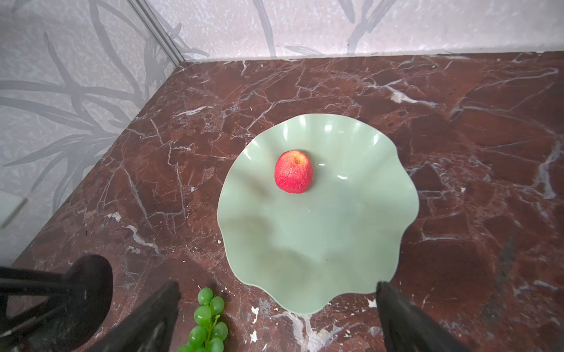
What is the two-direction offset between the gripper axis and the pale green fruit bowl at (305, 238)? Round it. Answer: 4 centimeters right, then 10 centimeters down.
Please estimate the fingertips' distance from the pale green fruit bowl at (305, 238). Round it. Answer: 18 centimeters.
